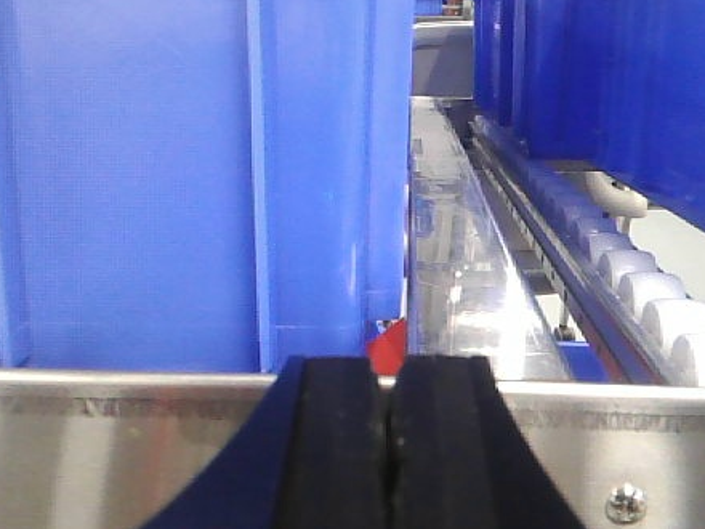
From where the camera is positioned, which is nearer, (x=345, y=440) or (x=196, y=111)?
(x=345, y=440)

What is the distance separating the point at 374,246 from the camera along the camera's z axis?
0.763 feet

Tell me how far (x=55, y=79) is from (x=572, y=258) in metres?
0.35

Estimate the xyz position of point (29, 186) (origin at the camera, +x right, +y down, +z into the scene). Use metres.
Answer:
(-0.086, -0.021, 0.212)

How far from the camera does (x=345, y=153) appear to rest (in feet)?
0.71

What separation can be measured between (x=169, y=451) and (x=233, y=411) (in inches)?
0.80

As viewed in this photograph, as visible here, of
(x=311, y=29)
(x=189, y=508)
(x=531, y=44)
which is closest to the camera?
(x=189, y=508)

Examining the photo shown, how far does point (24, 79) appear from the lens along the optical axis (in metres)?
0.20

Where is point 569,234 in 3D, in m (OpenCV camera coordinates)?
(0.136, -0.019, 0.491)

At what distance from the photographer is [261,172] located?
0.681ft

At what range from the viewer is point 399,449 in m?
0.09

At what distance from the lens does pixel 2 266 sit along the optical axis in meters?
0.22

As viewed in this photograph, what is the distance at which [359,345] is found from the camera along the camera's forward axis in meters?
0.24

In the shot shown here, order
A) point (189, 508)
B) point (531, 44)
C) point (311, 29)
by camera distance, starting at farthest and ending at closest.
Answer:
point (531, 44)
point (311, 29)
point (189, 508)

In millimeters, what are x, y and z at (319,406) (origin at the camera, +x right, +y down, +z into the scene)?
(-4, 17, 99)

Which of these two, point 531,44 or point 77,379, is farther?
point 531,44

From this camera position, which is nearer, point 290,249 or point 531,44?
point 290,249

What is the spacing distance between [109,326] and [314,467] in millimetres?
159

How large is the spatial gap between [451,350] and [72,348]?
111 millimetres

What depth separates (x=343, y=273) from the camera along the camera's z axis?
0.752 feet

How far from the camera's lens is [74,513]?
0.22 metres

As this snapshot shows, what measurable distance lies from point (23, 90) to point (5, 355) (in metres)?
0.07

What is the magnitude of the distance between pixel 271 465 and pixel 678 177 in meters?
0.39
